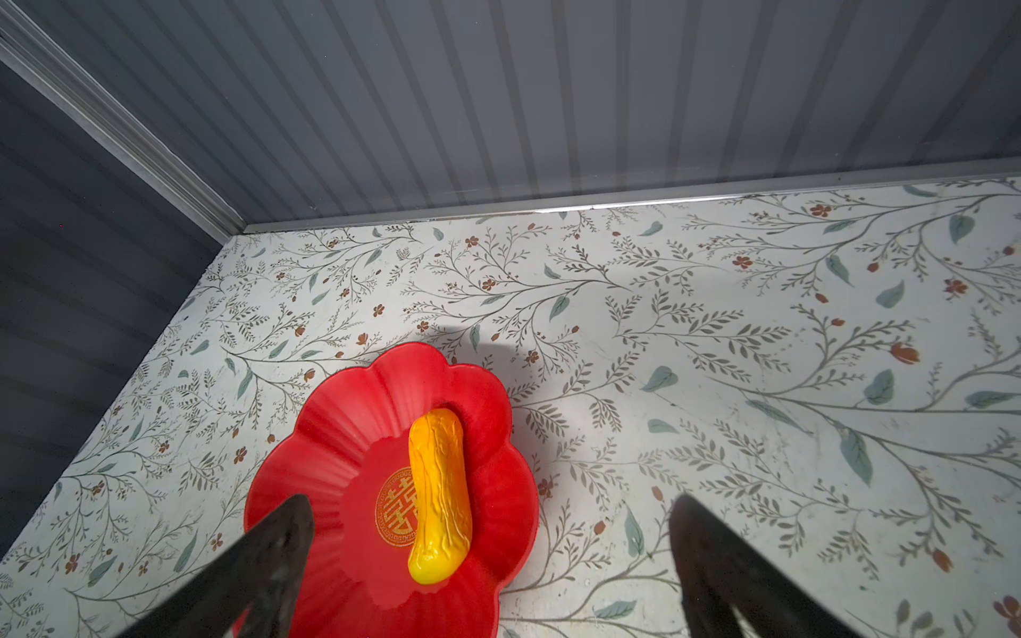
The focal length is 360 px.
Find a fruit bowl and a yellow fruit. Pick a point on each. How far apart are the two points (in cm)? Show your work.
Fruit bowl: at (342, 461), depth ≈ 34.8 cm
Yellow fruit: at (434, 437), depth ≈ 29.5 cm
Difference across the image ≈ 10.6 cm
Depth difference = 34.8 − 29.5 = 5.3 cm
Total distance = √(difference across the image² + depth difference²) = √(10.6² + 5.3²) = 11.9 cm
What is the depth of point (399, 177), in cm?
53.2
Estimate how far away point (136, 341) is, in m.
0.58
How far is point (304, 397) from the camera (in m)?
0.42
